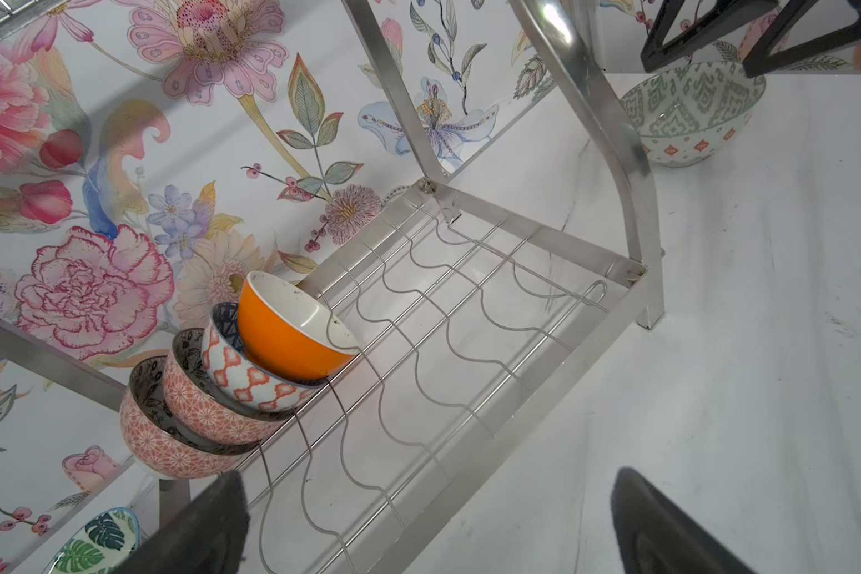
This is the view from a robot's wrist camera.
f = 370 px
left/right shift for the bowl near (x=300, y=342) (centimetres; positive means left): 10.0
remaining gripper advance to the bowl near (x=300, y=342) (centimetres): 17.3
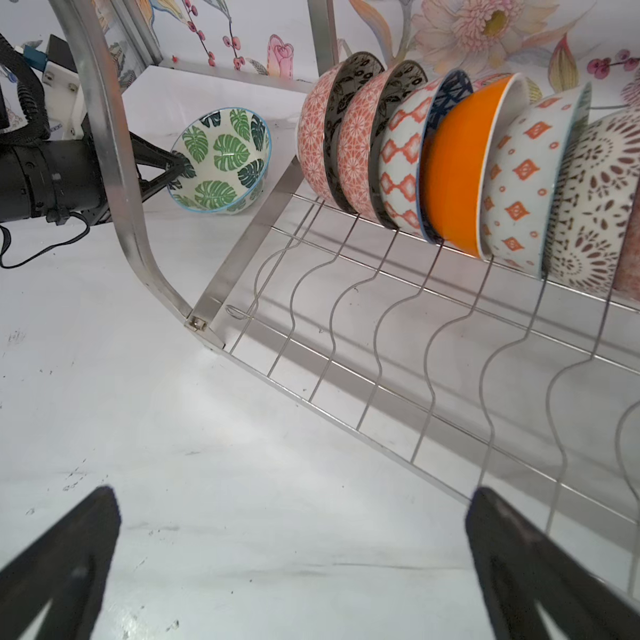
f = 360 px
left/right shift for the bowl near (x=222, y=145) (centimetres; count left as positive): 8.3
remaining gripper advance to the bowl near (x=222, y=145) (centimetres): 39.2
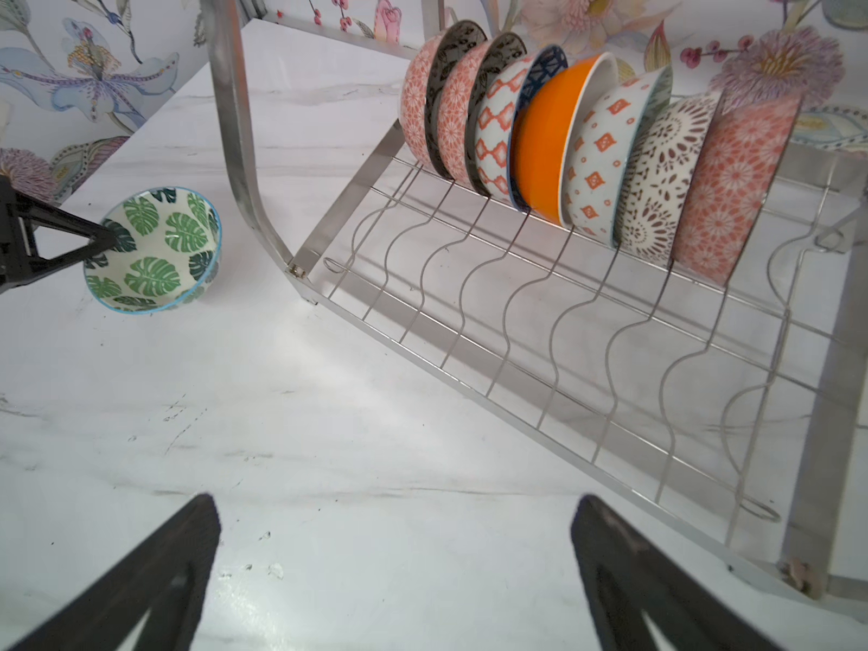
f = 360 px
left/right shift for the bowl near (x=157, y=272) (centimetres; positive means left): 23.3
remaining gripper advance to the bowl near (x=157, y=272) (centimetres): 27.0
